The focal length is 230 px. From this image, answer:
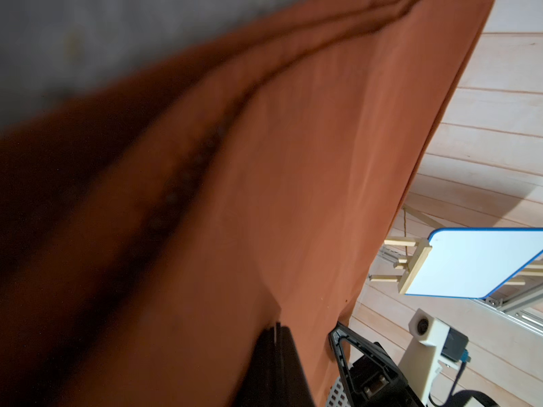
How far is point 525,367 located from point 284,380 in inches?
38.57

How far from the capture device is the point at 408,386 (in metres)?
0.239

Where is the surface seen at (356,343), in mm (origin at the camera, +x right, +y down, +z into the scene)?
(102, 156, 267)

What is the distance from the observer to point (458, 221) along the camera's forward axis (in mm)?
584

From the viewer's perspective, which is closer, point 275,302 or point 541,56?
point 275,302

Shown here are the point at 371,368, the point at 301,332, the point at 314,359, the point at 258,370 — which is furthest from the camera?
the point at 371,368

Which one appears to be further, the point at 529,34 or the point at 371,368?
the point at 529,34

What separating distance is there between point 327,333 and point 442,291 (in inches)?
19.95

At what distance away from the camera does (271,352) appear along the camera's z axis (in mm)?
78

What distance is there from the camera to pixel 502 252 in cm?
43.8

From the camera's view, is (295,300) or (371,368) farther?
(371,368)

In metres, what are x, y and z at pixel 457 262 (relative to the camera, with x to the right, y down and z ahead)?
(0.400, 0.118, 0.479)

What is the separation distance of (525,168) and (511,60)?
0.667ft

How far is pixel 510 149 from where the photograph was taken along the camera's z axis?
0.401m

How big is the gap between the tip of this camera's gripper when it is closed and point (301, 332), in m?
0.064

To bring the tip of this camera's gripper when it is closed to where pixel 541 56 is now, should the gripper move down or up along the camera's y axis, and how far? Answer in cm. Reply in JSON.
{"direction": "up", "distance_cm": 23.8}

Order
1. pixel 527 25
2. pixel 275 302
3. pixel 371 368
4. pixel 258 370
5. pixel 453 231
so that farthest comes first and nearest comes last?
1. pixel 453 231
2. pixel 527 25
3. pixel 371 368
4. pixel 275 302
5. pixel 258 370

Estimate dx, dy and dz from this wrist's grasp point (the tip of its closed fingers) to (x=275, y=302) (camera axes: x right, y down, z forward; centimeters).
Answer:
(0.0, -1.1, 0.4)

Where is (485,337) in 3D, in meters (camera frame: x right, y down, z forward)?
(0.651, 0.382, 0.673)

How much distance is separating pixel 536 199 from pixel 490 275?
0.172m

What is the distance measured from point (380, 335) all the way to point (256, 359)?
0.846m

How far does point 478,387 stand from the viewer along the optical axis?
62.5 centimetres

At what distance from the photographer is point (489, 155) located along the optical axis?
0.428 meters

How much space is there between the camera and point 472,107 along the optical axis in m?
0.386

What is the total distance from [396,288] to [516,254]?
0.415 m

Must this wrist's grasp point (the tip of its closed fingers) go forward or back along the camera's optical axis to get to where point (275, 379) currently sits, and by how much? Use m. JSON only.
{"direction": "back", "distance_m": 0.028}

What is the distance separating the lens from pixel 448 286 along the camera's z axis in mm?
549
